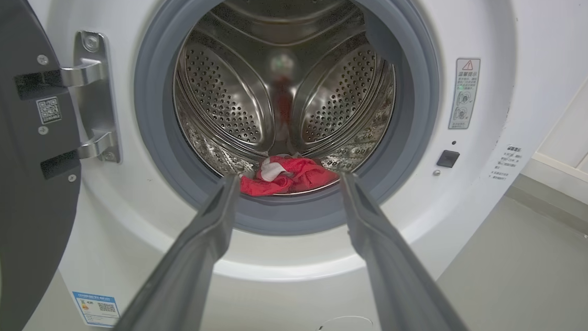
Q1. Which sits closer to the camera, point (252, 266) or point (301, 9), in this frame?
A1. Point (252, 266).

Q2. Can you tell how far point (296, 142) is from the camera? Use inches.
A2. 29.2 inches.

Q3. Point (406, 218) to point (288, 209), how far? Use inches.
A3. 7.0 inches.

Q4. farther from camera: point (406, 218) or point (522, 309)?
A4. Point (522, 309).

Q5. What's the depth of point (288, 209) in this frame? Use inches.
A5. 16.1 inches.

